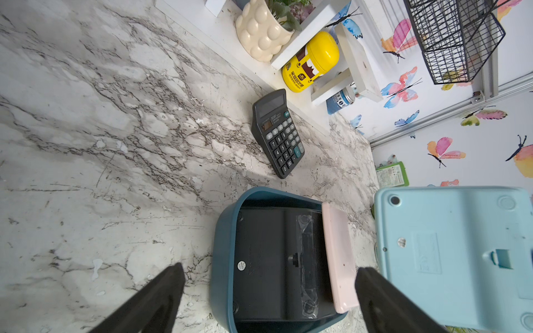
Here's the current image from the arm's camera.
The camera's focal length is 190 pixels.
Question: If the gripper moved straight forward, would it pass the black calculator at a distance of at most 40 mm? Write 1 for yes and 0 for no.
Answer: 1

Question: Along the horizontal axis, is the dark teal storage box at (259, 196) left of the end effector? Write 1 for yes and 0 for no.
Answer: 1

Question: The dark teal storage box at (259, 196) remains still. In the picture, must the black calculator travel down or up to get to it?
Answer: Down

